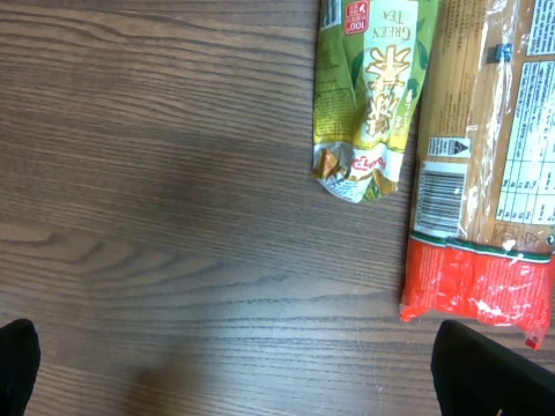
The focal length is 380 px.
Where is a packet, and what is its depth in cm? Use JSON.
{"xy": [375, 38], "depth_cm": 18.4}
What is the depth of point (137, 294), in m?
0.30
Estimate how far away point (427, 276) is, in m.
0.23
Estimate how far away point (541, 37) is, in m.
0.18
